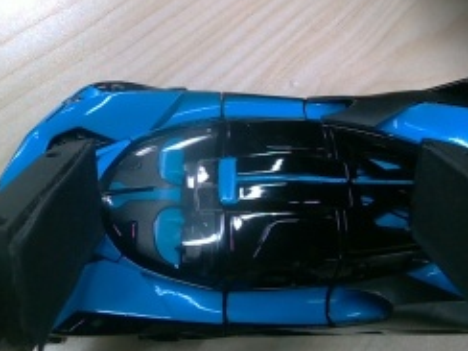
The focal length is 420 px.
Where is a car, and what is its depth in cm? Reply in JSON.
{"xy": [257, 242], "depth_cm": 9.4}
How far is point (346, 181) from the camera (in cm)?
9.9
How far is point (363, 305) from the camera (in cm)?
9.6
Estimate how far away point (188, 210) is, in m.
0.100
